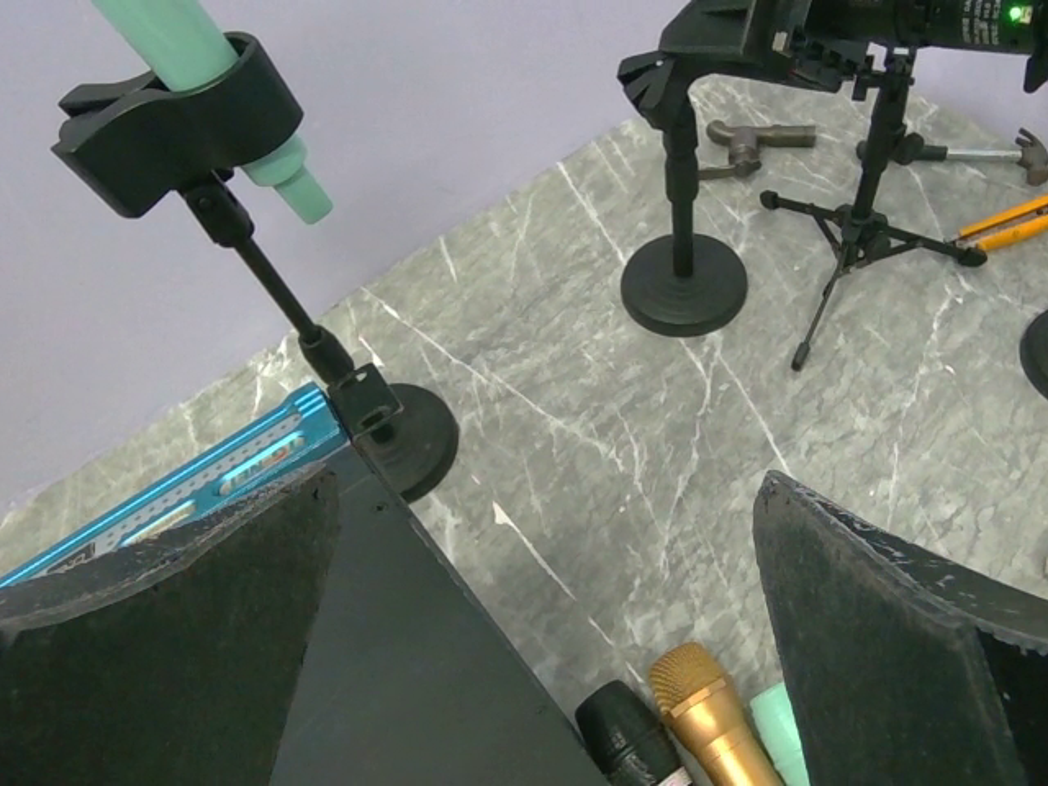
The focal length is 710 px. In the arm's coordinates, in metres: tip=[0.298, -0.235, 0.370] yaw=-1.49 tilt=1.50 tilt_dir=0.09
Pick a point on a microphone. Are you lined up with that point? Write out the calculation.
Microphone: pixel (695, 691)
Where the gripper would land, going straight down: (629, 742)
Gap right in the picture ≈ 0.039 m
Gap up in the picture ≈ 0.025 m
Picture right, in the arm's axes = (cos(yaw), sin(yaw)) = (cos(-1.49), sin(-1.49)) = (0.081, -0.997)
Picture up, in the arm's axes = (-sin(yaw), cos(yaw)) = (0.997, 0.081)
Move = gap right × picture right + gap up × picture up = 0.039 × (0.081, -0.997) + 0.025 × (0.997, 0.081) = (0.028, -0.037) m
Goal = tip + move = (0.298, -0.235) + (0.028, -0.037) = (0.326, -0.272) m
Distance to move = √(0.028² + (-0.037)²) = 0.046 m
Lined up (within 0.02 m)? 0.046 ≥ 0.02, so no
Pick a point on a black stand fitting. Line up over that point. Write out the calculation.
Black stand fitting: pixel (154, 140)
Where the gripper would land, going straight down: (629, 742)
Gap right in the picture ≈ -0.187 m
Gap up in the picture ≈ 0.195 m
Picture right, in the arm's axes = (cos(yaw), sin(yaw)) = (cos(-1.49), sin(-1.49)) = (0.081, -0.997)
Picture up, in the arm's axes = (-sin(yaw), cos(yaw)) = (0.997, 0.081)
Move = gap right × picture right + gap up × picture up = -0.187 × (0.081, -0.997) + 0.195 × (0.997, 0.081) = (0.179, 0.202) m
Goal = tip + move = (0.298, -0.235) + (0.179, 0.202) = (0.477, -0.033) m
Distance to move = √(0.179² + 0.202²) = 0.270 m
Lined up before the move (within 0.02 m)? 0.270 ≥ 0.02, so no
